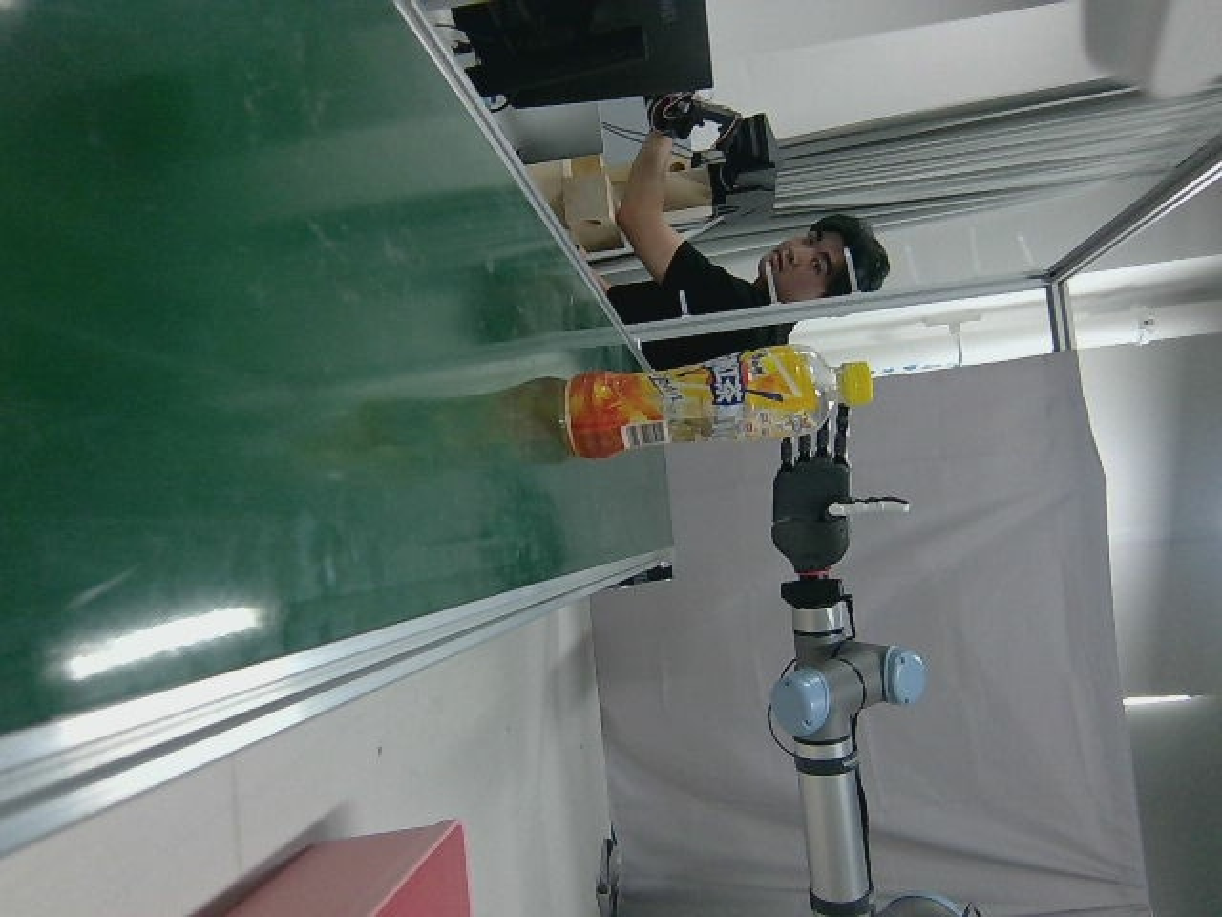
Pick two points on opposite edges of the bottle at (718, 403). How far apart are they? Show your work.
Actual size ~ 6.1 cm
Opposite edges: (713, 360), (723, 438)
Apparent size = sqrt((723 - 713)**2 + (438 - 360)**2) = 79 px
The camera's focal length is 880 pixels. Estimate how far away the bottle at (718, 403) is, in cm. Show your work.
Depth = focal length * actual size / apparent size = 880 * 6.1 / 79 = 67.9 cm
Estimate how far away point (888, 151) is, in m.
2.747
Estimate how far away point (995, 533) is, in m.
1.564
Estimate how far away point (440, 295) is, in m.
0.378
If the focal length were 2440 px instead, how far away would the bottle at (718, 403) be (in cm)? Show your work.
Depth = focal length * actual size / apparent size = 2440 * 6.1 / 79 = 188.4 cm
